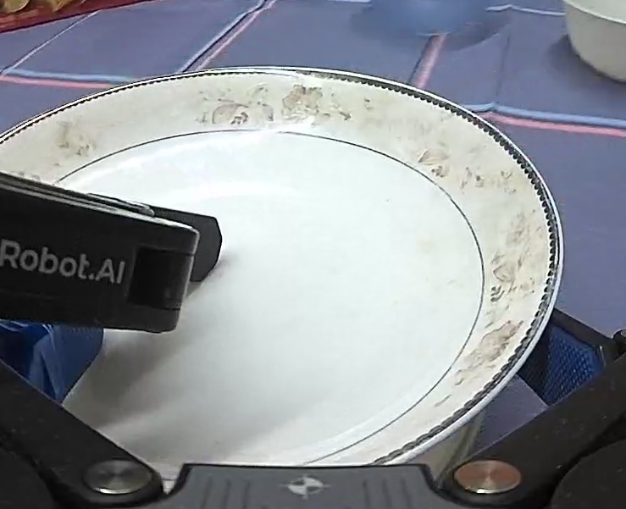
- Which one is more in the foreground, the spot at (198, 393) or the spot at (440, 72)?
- The spot at (198, 393)
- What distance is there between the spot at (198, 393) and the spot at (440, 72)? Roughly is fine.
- 29 centimetres
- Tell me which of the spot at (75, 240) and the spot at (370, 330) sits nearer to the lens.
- The spot at (75, 240)
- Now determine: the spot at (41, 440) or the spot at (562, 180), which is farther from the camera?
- The spot at (562, 180)
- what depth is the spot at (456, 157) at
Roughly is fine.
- 17 centimetres
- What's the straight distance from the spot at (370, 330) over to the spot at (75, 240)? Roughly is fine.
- 7 centimetres
